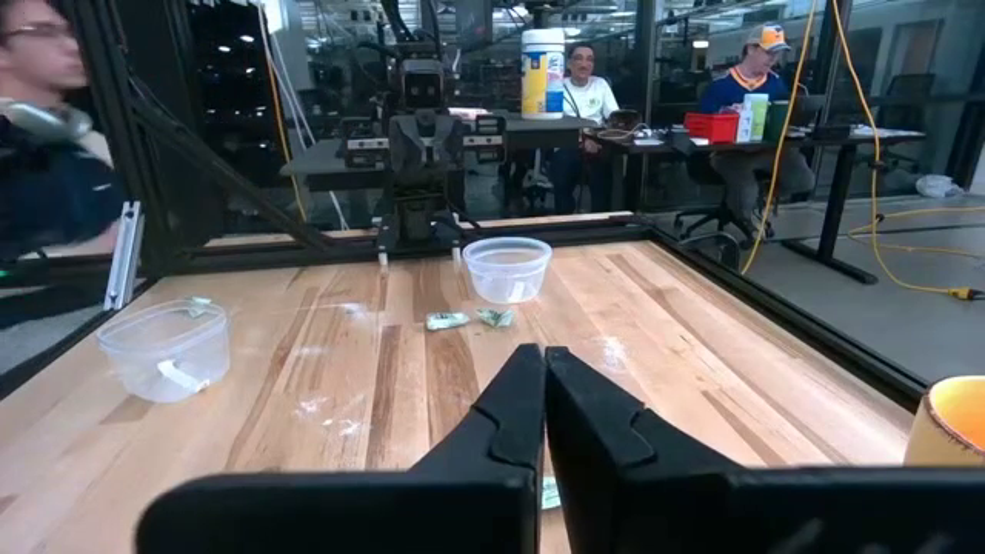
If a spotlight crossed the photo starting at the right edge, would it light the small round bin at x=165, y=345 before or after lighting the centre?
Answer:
After
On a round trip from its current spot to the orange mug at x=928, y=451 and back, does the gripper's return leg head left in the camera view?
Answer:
Yes
